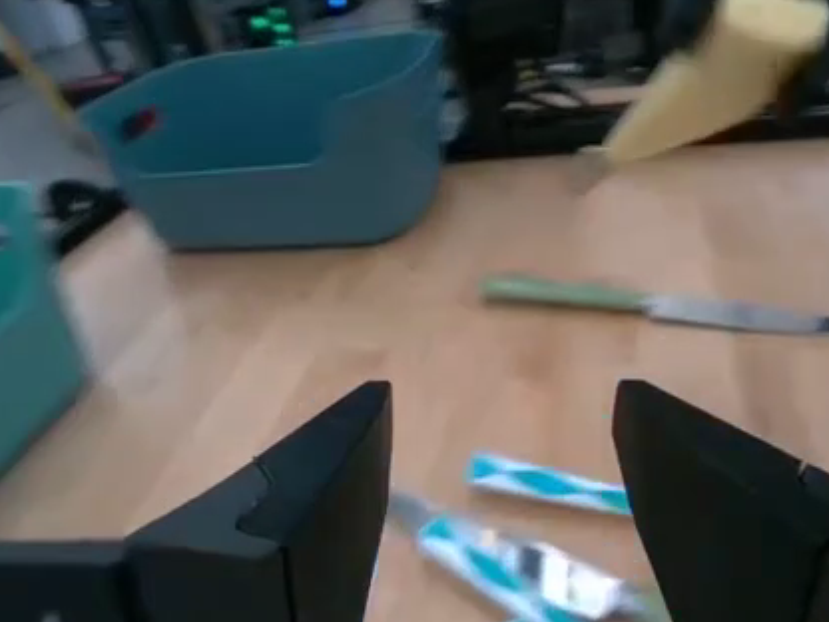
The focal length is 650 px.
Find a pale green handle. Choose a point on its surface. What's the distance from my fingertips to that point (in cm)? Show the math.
Where the fingertips would meet: pixel (507, 418), depth ≈ 11.0 cm
Pale green handle: pixel (529, 290), depth ≈ 41.2 cm
Forward = object depth - fingertip depth = 41.2 - 11.0 = 30.2 cm
Right of the fingertips ≈ 4.2 cm
Down from the fingertips ≈ -2.9 cm
Straight-line distance = √(forward² + right² + down²) = √(30.2² + 4.2² + (-2.9)²) = 30.6 cm
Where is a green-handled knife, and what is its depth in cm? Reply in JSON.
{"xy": [678, 310], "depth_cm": 38.2}
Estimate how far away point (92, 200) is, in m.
0.65
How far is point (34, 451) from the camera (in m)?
0.37
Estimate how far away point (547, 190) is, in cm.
55.1
